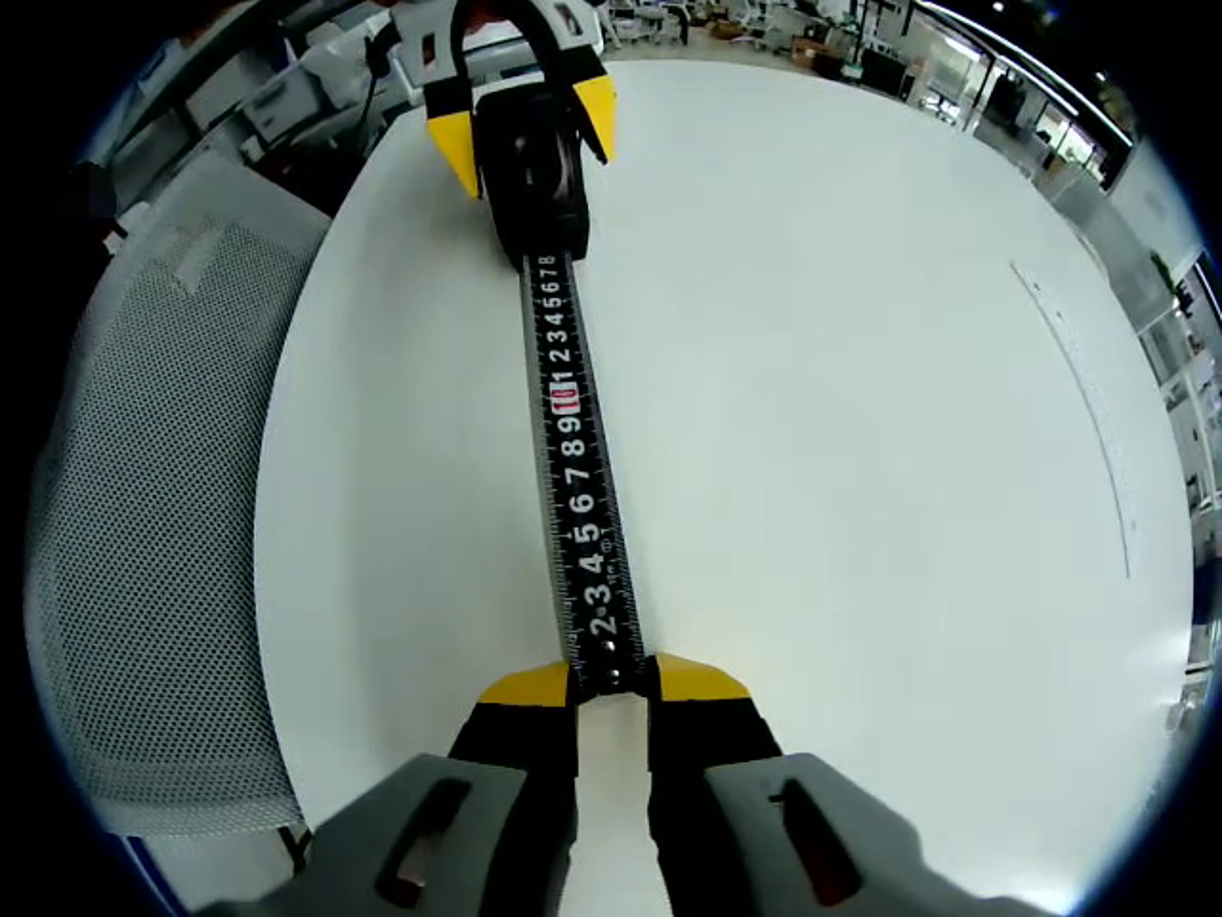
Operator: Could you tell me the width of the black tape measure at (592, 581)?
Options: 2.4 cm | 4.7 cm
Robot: 2.4 cm
